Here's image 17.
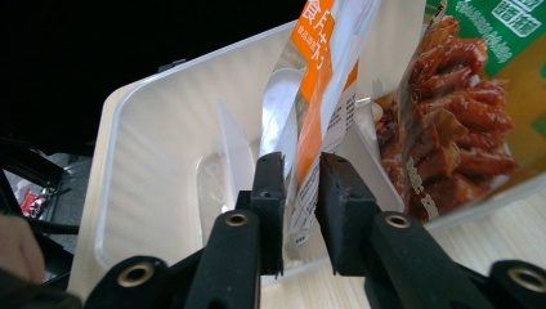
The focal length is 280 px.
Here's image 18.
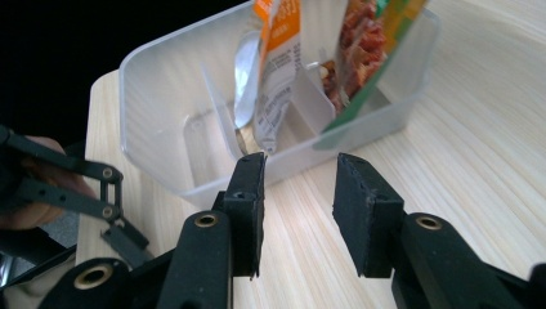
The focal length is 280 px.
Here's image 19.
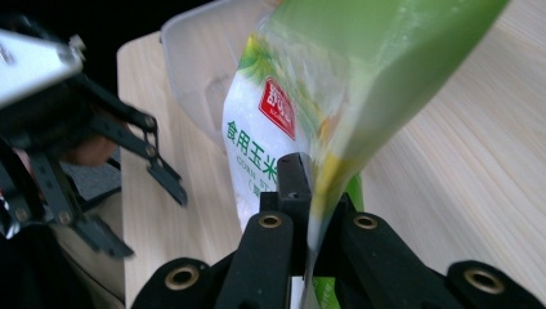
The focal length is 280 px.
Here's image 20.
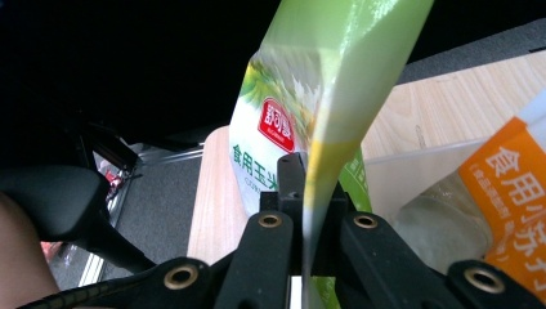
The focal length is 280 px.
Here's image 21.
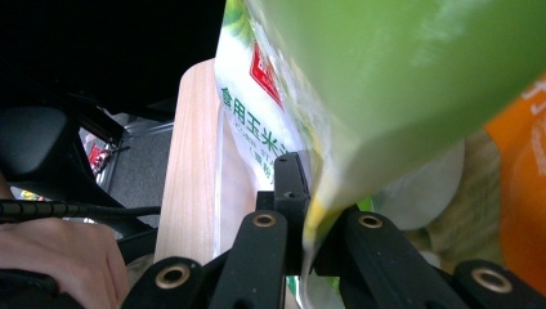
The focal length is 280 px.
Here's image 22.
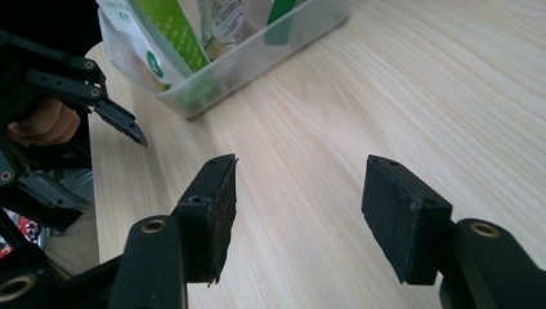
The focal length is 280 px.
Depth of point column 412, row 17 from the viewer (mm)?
Roughly 271 millimetres.

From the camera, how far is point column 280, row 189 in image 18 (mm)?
Roughly 251 millimetres.

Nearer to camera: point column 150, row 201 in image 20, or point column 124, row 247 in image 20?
Point column 124, row 247 in image 20.

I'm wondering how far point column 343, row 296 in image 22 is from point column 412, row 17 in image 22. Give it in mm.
Roughly 260 millimetres.

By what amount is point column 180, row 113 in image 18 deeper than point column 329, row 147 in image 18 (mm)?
Roughly 80 millimetres.

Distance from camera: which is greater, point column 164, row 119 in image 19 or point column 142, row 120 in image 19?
Point column 164, row 119 in image 19.

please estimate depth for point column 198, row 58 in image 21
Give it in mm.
Roughly 930 millimetres.

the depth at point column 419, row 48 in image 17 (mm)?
Roughly 183 millimetres.

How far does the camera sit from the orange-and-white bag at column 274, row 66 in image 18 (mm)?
Roughly 214 millimetres.

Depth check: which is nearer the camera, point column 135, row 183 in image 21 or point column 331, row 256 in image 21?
Point column 331, row 256 in image 21.

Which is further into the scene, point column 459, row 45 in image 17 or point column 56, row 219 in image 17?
Point column 56, row 219 in image 17.

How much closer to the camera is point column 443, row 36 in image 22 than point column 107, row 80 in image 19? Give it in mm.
786 millimetres.

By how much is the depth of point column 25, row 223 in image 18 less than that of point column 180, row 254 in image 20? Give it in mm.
840 millimetres.

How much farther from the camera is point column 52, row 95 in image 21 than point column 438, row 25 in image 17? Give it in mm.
880 millimetres.

